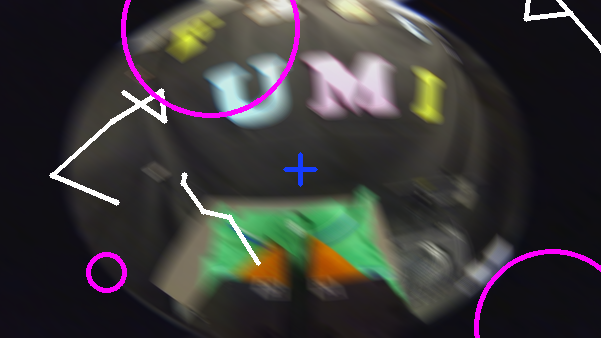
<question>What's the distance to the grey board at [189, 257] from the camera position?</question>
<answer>About 7.0in</answer>
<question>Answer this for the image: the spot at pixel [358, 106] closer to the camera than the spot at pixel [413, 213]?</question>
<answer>No</answer>
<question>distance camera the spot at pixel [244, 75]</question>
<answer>About 20.0in</answer>
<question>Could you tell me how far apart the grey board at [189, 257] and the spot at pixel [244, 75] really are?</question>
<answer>About 27.0in</answer>
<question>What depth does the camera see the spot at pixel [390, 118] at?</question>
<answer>About 24.0in</answer>
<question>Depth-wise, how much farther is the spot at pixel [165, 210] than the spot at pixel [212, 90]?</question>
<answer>About 8.6in</answer>
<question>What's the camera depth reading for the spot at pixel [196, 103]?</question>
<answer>About 21.9in</answer>
